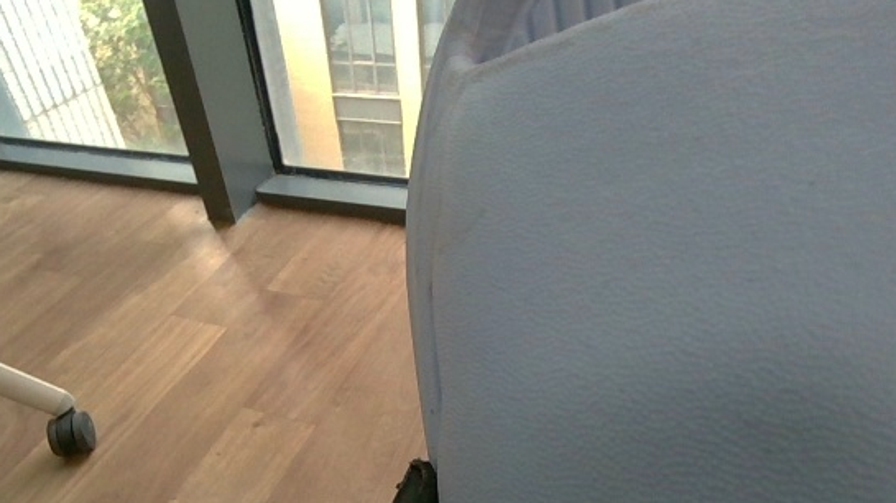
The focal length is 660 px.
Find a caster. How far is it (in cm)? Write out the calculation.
Position in the image: (69, 433)
Endpoints: (67, 412), (74, 454)
Size in the image = sqrt((74 - 67)^2 + (454 - 412)^2) = 43 px
Real size ≈ 5.5 cm
Depth = focal length * real size / size in the image = 660 * 5.5 / 43 = 84.4 cm
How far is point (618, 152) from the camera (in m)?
0.068
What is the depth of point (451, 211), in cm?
8.0
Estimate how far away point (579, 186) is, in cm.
6.9
